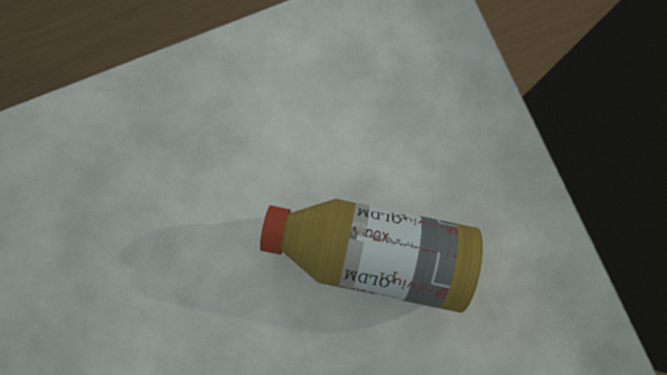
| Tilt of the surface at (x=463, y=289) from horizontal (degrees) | 31 |
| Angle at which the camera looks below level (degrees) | 78 |
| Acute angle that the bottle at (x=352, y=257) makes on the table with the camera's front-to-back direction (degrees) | 83 |
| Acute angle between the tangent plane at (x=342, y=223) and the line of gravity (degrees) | 70 |
